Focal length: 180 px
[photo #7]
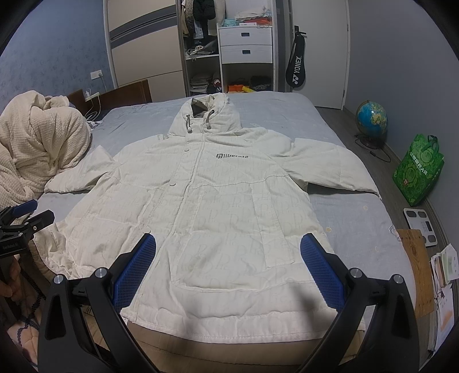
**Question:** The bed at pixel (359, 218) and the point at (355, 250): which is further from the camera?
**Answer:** bed at pixel (359, 218)

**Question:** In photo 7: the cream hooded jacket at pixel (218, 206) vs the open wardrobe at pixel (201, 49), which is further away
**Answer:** open wardrobe

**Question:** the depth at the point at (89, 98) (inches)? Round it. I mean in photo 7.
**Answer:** 43

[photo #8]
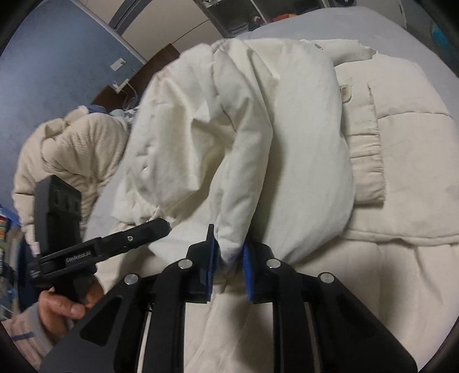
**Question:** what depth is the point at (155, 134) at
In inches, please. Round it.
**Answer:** 6

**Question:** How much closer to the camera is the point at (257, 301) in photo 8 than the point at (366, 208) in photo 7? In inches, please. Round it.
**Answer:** 10

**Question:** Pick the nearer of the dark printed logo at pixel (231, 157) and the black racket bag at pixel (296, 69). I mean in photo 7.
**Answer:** dark printed logo

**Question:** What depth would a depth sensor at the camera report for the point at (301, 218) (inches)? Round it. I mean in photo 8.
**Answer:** 4

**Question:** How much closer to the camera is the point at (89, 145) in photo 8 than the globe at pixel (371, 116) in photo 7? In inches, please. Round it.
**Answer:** 16

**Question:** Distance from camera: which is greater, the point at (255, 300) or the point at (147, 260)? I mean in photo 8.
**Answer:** point at (147, 260)

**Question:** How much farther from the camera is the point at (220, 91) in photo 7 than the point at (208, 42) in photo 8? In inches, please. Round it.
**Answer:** 24

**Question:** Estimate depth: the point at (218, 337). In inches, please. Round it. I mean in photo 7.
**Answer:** 5

